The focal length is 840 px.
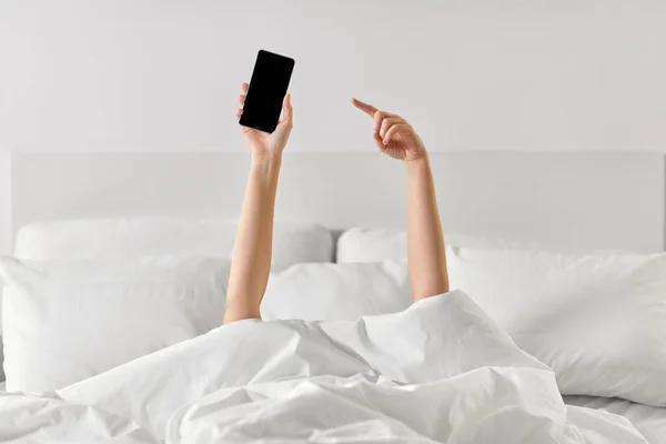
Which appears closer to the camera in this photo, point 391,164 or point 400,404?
point 400,404

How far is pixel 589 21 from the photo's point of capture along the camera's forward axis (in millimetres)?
2479

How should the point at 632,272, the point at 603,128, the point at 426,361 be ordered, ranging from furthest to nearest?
the point at 603,128 > the point at 632,272 > the point at 426,361

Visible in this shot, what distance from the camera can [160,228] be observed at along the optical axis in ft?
8.26

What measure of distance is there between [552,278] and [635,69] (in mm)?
766

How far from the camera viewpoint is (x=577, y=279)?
2.08 metres

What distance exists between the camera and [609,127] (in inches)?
97.6

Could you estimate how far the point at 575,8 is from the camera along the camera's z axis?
2.48 meters

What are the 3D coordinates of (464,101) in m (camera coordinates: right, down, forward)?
(0.40, -0.37, 2.57)

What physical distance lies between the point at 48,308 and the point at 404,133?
3.26ft

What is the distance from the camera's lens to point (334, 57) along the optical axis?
2641 mm

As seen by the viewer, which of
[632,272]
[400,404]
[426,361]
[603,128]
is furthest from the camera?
[603,128]

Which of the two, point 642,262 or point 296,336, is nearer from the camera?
point 296,336

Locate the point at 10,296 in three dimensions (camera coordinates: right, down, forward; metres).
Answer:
(-0.84, 0.20, 2.19)

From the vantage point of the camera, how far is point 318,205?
2578 millimetres

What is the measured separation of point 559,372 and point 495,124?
0.84 meters

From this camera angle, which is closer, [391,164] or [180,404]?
[180,404]

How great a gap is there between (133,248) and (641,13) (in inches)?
64.4

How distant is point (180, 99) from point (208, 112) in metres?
0.11

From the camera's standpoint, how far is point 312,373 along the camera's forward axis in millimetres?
1618

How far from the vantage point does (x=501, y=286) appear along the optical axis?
212cm

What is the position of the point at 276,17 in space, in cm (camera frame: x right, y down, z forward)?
(-18, -65, 267)

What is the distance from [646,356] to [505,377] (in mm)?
717
